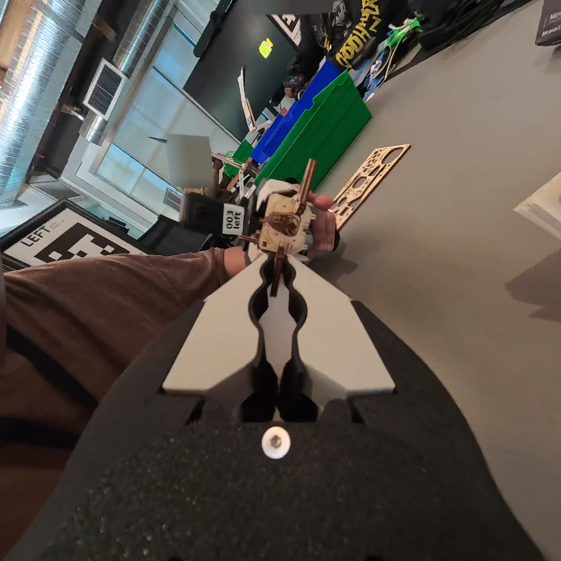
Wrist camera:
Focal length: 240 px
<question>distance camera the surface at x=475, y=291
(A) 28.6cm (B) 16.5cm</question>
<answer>B</answer>
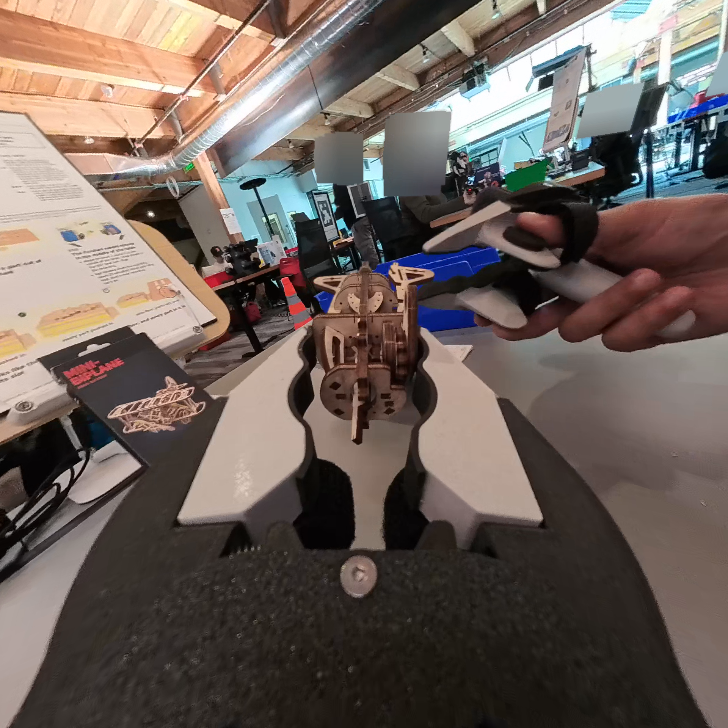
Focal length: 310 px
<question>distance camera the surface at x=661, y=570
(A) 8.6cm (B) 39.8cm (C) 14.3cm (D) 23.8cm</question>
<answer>C</answer>
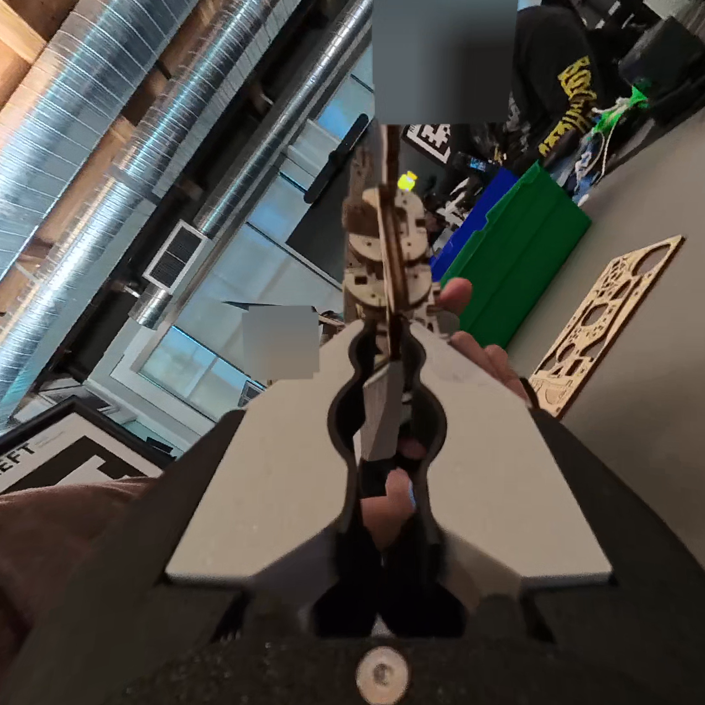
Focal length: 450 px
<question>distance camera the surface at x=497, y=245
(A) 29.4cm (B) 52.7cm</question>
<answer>B</answer>
